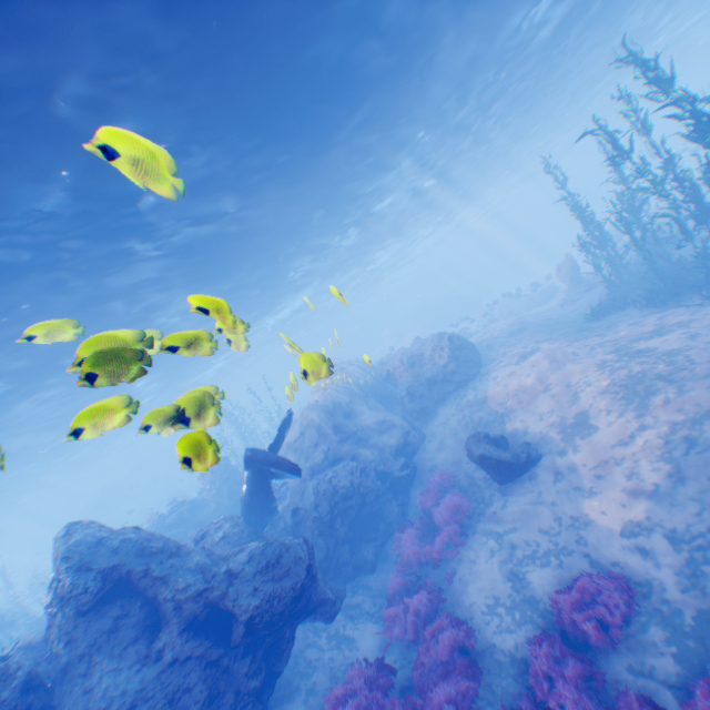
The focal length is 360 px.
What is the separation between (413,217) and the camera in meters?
32.5

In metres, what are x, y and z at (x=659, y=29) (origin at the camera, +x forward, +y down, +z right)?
(25.27, -23.17, 21.67)

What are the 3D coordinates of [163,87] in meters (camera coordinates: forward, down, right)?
(8.55, -6.45, -4.61)

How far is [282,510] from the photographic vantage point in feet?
43.6

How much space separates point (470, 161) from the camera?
27.4 meters

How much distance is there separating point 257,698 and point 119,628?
3.54 metres

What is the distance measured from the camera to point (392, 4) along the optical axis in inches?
403

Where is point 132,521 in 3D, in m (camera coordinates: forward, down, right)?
(48.22, 22.68, -30.21)

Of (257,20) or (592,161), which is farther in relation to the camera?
(592,161)

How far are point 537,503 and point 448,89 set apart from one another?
1737cm

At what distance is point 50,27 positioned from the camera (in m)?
6.40

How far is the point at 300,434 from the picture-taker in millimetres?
17469

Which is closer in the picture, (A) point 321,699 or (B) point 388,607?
(A) point 321,699

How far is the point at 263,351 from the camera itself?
50281 millimetres

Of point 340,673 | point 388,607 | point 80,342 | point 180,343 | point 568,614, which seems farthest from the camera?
point 80,342

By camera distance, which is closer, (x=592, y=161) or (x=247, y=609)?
(x=247, y=609)

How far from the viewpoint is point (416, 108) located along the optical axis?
16.0m

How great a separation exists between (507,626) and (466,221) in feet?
169

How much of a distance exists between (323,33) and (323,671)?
17.0 metres

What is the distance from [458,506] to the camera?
11875 millimetres

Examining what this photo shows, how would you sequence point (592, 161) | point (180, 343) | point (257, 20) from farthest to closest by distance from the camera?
point (592, 161) → point (257, 20) → point (180, 343)

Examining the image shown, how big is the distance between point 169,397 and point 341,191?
33675 millimetres

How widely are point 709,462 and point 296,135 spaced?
1493 cm
